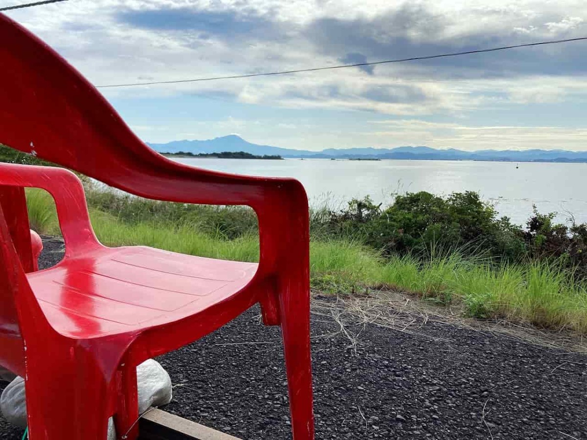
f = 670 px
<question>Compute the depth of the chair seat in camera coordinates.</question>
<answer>approximately 135 centimeters</answer>
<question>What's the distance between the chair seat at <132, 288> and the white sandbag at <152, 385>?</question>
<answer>approximately 32 centimeters</answer>
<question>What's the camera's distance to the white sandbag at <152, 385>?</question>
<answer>approximately 156 centimeters</answer>
